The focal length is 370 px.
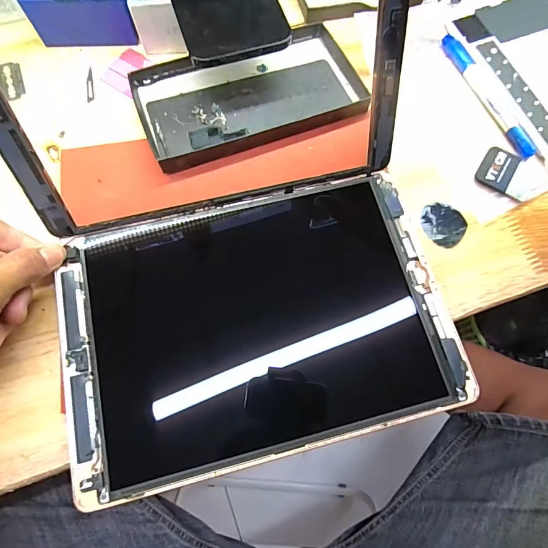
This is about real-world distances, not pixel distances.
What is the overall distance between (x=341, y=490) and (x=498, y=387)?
0.520 metres

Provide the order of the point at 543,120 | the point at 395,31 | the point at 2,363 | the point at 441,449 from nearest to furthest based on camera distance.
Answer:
the point at 395,31 < the point at 2,363 < the point at 543,120 < the point at 441,449

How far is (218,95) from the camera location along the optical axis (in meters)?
0.306

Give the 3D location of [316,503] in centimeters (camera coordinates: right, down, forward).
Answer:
(9.7, 52.3, 85.5)

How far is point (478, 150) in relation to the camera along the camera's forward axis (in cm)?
30.5

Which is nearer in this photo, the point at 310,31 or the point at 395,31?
the point at 395,31

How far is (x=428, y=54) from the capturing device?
332 mm

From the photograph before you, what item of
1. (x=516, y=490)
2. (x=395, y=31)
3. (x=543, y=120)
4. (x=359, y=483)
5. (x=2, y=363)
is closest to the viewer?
(x=395, y=31)

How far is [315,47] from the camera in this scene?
32.9 centimetres

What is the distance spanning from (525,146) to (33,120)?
0.395 metres

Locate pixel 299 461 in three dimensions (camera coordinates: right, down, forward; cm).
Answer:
(5.8, 43.6, 87.4)

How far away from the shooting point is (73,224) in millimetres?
255

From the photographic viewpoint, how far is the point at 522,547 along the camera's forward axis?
35.7cm

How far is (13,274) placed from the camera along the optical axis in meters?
0.210

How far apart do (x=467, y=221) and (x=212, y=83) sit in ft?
0.766

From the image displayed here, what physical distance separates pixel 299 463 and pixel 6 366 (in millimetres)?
770

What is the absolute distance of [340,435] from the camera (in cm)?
22.9

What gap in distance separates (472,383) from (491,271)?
8.8 centimetres

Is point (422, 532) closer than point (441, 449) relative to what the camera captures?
Yes

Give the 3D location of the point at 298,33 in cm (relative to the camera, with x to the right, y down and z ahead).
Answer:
(2.2, -21.3, 33.1)

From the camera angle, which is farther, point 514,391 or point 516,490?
point 514,391

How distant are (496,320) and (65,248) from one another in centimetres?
98.0

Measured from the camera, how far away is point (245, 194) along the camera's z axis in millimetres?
271
